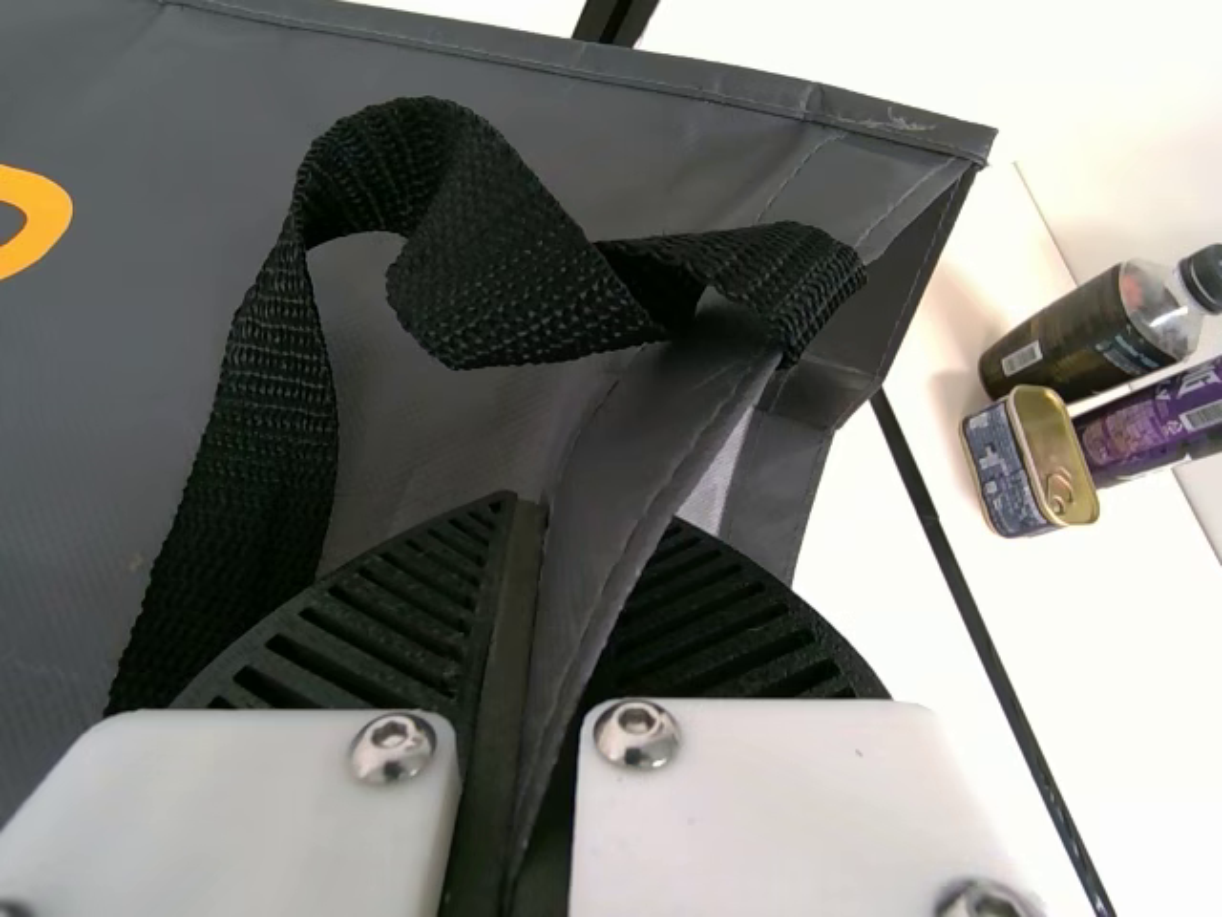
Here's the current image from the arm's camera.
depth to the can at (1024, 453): 49 centimeters
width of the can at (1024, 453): 7 centimeters
